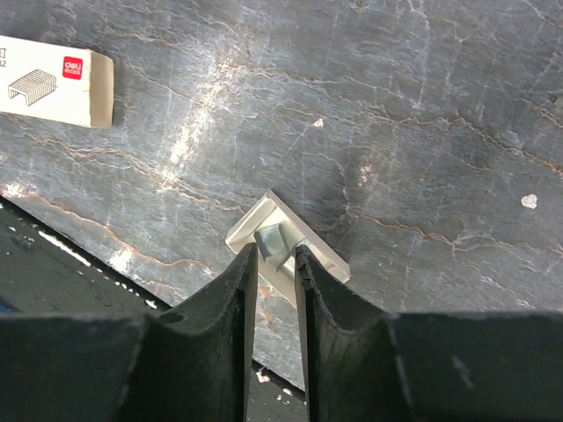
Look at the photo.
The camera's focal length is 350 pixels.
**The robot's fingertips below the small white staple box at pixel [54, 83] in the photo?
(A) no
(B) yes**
B

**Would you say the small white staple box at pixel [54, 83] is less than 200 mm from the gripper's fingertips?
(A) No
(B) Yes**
B

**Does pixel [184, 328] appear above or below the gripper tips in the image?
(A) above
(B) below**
B

